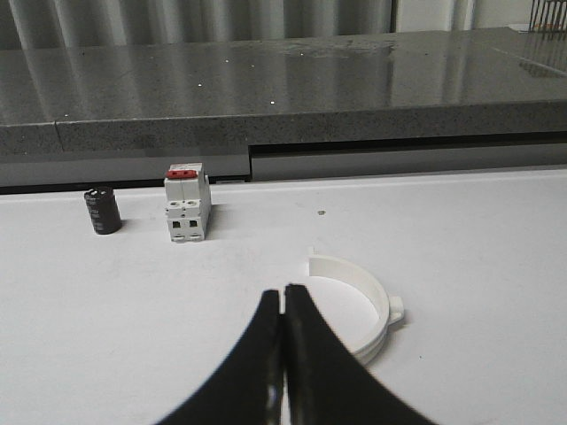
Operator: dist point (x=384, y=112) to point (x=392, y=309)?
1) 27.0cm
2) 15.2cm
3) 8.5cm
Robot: 1
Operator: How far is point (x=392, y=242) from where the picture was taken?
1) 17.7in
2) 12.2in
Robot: 1
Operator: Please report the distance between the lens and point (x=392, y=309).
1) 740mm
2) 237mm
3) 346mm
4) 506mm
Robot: 3
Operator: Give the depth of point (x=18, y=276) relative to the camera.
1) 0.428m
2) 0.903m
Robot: 1
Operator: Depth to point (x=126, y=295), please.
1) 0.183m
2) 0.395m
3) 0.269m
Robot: 2
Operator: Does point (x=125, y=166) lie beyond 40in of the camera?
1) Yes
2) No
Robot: 2
